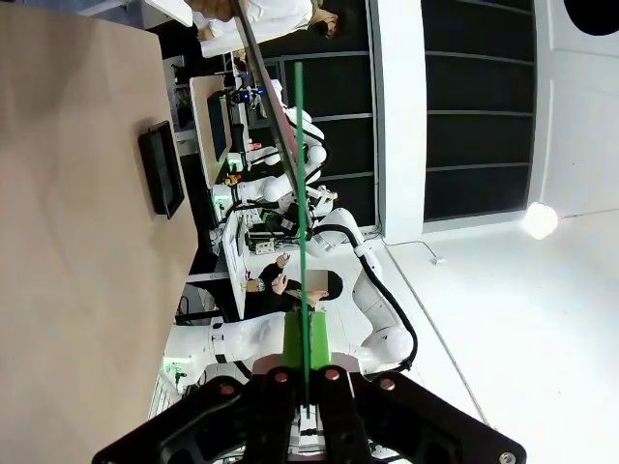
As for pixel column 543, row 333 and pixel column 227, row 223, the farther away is pixel column 543, row 333.
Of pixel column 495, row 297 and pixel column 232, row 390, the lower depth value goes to pixel column 232, row 390.
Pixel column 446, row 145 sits 5.16 m from the camera.
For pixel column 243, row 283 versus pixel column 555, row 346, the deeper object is pixel column 555, row 346.
